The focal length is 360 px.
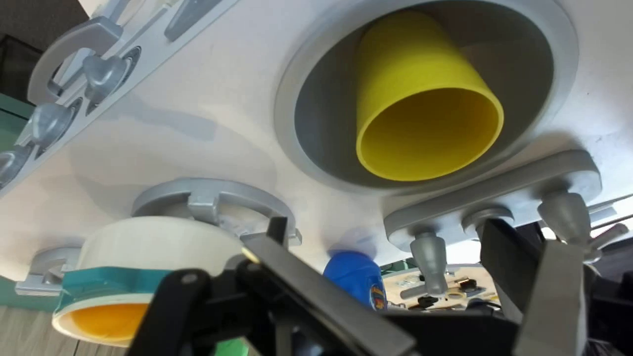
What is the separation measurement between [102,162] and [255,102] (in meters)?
0.115

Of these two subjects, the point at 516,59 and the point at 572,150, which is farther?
the point at 572,150

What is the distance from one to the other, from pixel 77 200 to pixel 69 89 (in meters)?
0.108

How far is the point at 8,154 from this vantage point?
0.298 meters

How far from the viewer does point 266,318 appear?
0.368 feet

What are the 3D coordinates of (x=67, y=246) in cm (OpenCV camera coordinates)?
(-22.6, 6.0, 32.7)

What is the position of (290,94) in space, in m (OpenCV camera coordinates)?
(-0.015, -0.045, 0.191)

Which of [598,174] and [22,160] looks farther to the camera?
[22,160]

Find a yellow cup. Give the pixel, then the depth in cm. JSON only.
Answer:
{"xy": [395, 73], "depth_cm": 17.1}

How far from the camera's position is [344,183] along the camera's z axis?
0.860 ft

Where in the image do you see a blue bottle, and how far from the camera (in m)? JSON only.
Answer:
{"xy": [354, 277], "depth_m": 0.333}

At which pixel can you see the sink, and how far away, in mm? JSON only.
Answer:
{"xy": [321, 134], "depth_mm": 220}

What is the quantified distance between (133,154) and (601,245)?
0.961ft

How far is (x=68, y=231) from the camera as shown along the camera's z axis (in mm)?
305

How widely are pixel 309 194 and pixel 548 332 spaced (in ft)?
0.671

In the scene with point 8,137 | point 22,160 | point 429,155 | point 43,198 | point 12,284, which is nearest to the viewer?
point 429,155

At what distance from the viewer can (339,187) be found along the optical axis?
266mm

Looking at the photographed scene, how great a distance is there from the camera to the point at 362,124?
178mm

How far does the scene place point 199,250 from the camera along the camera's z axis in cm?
23.3

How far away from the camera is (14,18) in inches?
50.16
